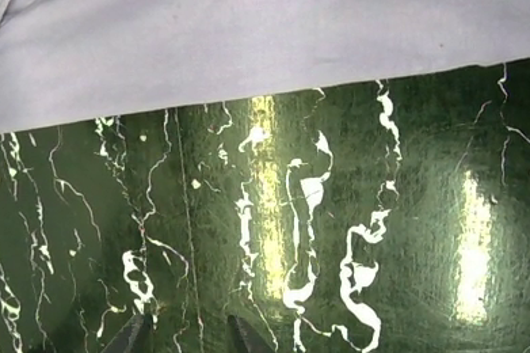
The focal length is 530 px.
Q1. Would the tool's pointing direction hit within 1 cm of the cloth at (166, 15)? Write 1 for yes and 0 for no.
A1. 0

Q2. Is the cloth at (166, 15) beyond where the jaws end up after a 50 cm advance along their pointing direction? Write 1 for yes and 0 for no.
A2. 0

